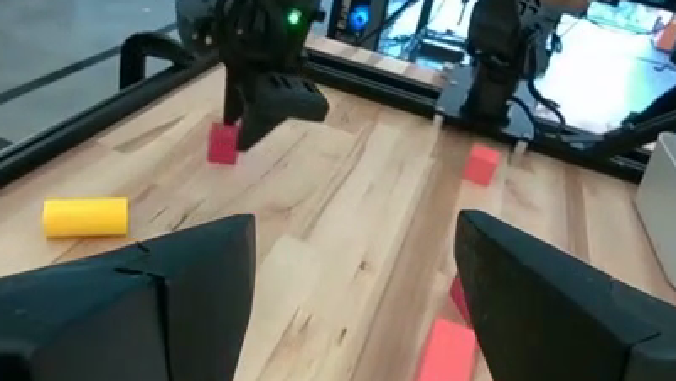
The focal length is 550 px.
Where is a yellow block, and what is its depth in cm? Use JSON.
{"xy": [91, 218], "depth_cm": 42.0}
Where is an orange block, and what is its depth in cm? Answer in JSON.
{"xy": [447, 361], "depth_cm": 35.2}
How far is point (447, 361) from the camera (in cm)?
35.2
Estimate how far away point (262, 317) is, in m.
0.396
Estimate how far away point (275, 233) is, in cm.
47.9
